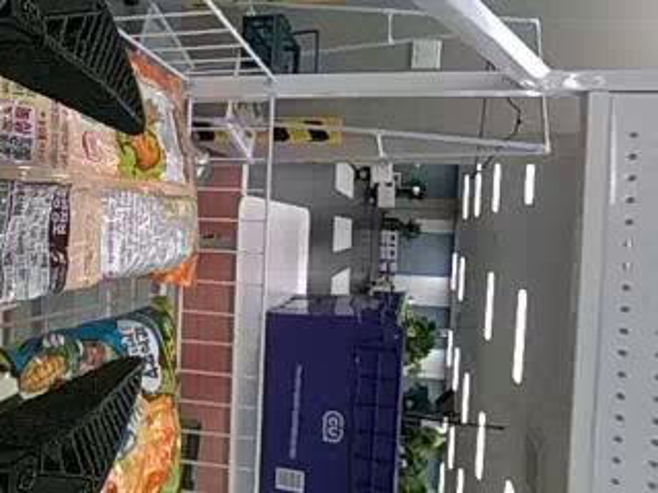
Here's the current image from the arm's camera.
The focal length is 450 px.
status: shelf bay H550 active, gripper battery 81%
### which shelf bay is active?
H550

### For this image, determine the depth of pixel (303, 44). I need it in inches.
Depth: 77.5 inches.

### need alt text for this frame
Sideways view of a gripper by snack bags on a white wire rack, with a large crate and a bright indoor space behind.

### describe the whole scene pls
The image is rotated on its side, with two black gripper fingers at the left edge near colourful snack bags on a white wire rack. Behind the rack are a big plastic crate with a CU logo, a white rounded surface and some green plants. Rows of bright ceiling lights run along a grey ceiling, and a perforated white panel stands at the right.

### How far away does pixel (19, 292) sit from the point where this was shot? I need it in inches.
7.3 inches.

### Give the depth of the orange bag seen at (79, 194) relative to the camera. I need it in inches.
8.3 inches from the camera.

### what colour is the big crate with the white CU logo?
Dark blue-purple

